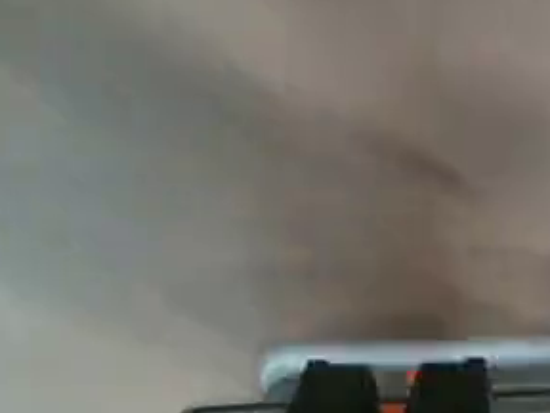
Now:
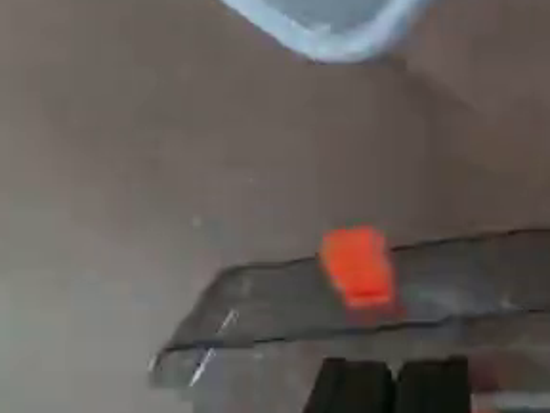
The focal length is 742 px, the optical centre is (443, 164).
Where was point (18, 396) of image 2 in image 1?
out of view
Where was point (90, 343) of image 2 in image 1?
out of view
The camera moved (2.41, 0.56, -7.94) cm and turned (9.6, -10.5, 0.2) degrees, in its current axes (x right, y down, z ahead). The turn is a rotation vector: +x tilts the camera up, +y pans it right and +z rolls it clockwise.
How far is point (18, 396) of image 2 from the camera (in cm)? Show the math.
In image 1: out of view, so can't triangulate
Depth ≈ 38.2 cm
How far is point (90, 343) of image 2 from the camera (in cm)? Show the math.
In image 1: out of view, so can't triangulate
Depth ≈ 35.2 cm
